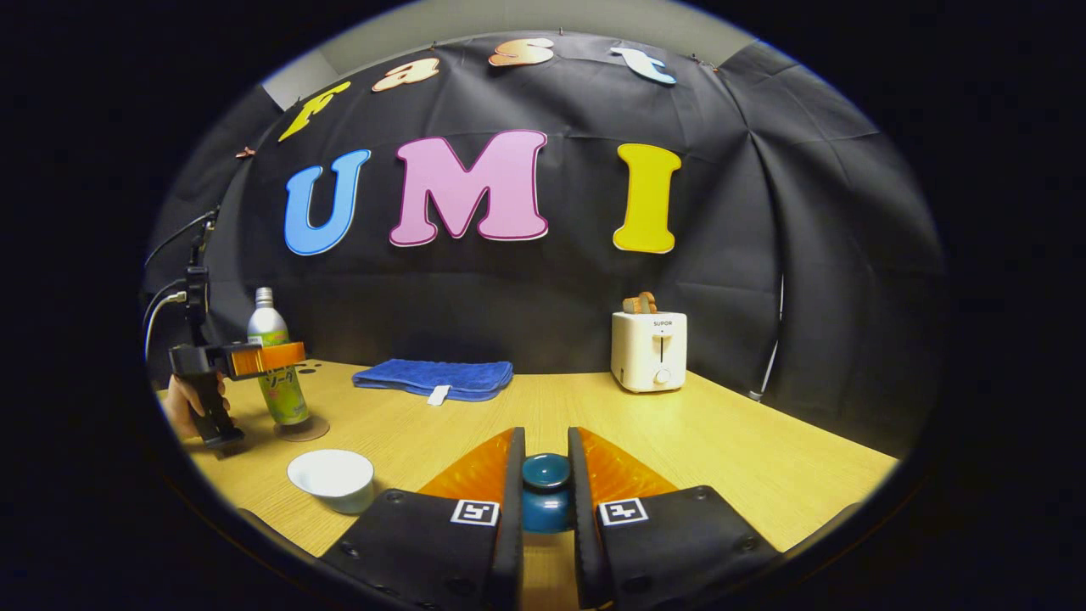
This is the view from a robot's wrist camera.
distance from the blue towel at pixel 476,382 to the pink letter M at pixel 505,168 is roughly 53.5 centimetres
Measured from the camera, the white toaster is 46.7 centimetres away.
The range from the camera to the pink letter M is 53.2 centimetres.
